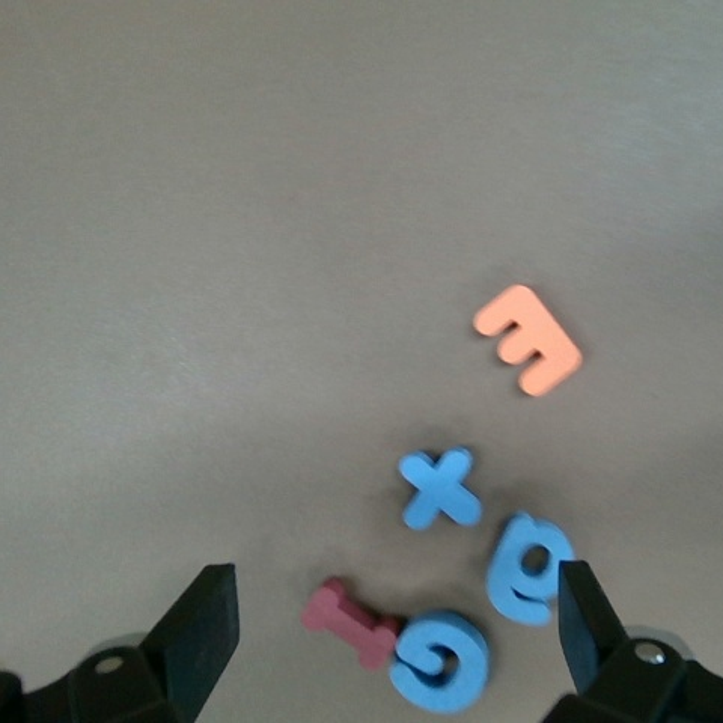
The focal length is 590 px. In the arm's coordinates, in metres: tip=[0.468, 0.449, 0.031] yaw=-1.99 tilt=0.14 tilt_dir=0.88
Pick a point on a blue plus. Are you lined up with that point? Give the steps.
Blue plus: at (440, 487)
Where the gripper would land: (416, 532)
Offset right in the picture ≈ 0.009 m
Offset up in the picture ≈ 0.018 m
Picture right, in the arm's axes = (cos(yaw), sin(yaw)) = (cos(-1.99), sin(-1.99)) = (-0.407, -0.913)
Picture up, in the arm's axes = (-sin(yaw), cos(yaw)) = (0.913, -0.407)
Move = offset right · picture right + offset up · picture up = 0.009 · (-0.407, -0.913) + 0.018 · (0.913, -0.407) = (0.013, -0.016) m
Target = tip + move = (0.468, 0.449) + (0.013, -0.016) = (0.481, 0.433) m
Distance to move = √(0.013² + (-0.016)²) = 0.021 m
Lined up (within 0.02 m)? 0.021 ≥ 0.02, so no
